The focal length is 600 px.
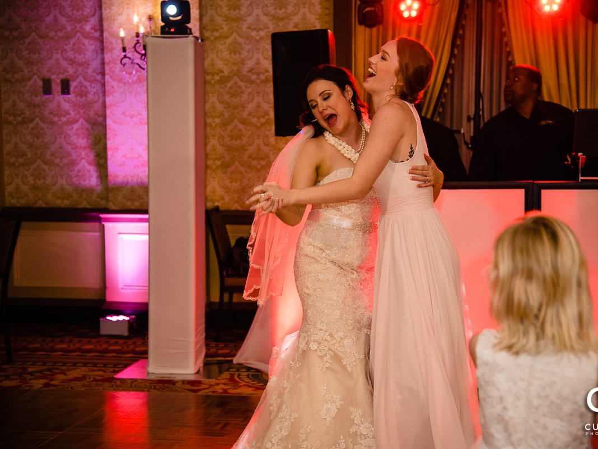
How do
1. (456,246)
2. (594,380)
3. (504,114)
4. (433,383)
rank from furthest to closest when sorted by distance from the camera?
1. (504,114)
2. (456,246)
3. (433,383)
4. (594,380)

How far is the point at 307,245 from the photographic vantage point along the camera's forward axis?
249cm

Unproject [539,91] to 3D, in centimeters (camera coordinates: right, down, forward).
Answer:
(197, -108, 486)

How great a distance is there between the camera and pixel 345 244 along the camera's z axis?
246 cm

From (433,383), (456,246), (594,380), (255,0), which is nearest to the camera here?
(594,380)

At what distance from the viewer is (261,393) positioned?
150 inches

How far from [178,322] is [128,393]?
0.55 meters

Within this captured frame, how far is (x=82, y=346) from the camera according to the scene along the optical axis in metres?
5.19

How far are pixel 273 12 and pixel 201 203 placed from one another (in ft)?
8.37

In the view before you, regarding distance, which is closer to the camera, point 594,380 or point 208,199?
point 594,380

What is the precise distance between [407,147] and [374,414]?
994 millimetres

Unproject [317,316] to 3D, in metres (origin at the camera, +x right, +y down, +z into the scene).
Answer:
(0.08, 0.37, 2.45)

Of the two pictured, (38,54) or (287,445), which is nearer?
(287,445)

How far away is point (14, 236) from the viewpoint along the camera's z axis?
471 cm

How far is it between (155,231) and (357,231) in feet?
6.48

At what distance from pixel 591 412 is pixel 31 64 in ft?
20.9

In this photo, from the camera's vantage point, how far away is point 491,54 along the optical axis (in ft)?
18.6

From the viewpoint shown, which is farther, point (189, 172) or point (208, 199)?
point (208, 199)

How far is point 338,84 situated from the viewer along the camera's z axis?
252cm

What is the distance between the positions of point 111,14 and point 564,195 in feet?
14.7

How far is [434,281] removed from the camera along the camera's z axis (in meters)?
2.19

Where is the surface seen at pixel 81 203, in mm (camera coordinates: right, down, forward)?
(-2255, -215, 6287)

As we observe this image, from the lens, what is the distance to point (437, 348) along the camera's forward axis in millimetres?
2121
